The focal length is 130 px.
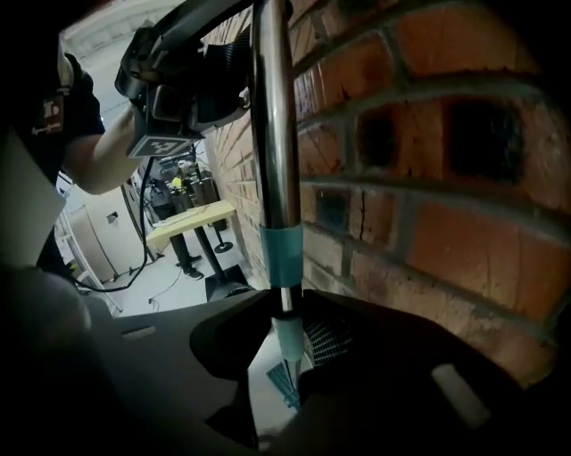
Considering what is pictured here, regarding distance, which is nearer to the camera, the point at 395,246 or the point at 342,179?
the point at 395,246

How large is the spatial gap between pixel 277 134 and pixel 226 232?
10.590 ft

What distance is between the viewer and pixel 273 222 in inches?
3.19

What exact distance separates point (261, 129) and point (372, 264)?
132mm

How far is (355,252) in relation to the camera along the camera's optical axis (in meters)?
0.12

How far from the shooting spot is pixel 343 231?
0.13m

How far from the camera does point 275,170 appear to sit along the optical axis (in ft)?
0.23

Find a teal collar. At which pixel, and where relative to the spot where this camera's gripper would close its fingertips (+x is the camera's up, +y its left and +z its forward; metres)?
(283, 254), offset (0.035, -0.005, -0.021)

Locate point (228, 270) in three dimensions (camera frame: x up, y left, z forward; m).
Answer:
(-0.571, 0.736, 1.602)

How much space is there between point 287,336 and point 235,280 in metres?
1.55

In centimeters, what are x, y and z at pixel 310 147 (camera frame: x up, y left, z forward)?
(8.0, -2.5, 12.5)

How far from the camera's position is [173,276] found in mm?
1624

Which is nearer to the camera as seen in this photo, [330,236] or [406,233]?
[406,233]

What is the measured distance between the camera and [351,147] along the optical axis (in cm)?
8.9

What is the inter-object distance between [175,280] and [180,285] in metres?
0.21

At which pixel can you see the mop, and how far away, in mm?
[274, 134], 64 mm

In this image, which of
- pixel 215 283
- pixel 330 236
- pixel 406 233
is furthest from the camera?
pixel 215 283

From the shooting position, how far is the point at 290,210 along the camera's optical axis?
3.14 inches

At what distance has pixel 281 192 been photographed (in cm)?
7.5
